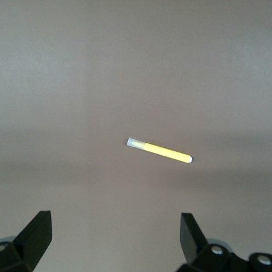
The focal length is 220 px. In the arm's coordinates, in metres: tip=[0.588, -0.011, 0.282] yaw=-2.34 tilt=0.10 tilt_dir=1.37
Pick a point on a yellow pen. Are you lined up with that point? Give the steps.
Yellow pen: pixel (159, 151)
Where the gripper would land: (137, 143)
Gap right in the image ≈ 0.044 m
Gap up in the image ≈ -0.015 m
Image right, in the arm's axes = (cos(yaw), sin(yaw)) = (cos(-2.34), sin(-2.34)) = (-0.696, -0.718)
Image up, in the arm's axes = (-sin(yaw), cos(yaw)) = (0.718, -0.696)
Move = gap right · image right + gap up · image up = 0.044 · (-0.696, -0.718) + (-0.015) · (0.718, -0.696) = (-0.041, -0.021) m
Goal = tip + move = (0.588, -0.011) + (-0.041, -0.021) = (0.547, -0.032) m
Distance to move = √((-0.041)² + (-0.021)²) = 0.046 m
Lined up (within 0.02 m)? 0.046 ≥ 0.02, so no
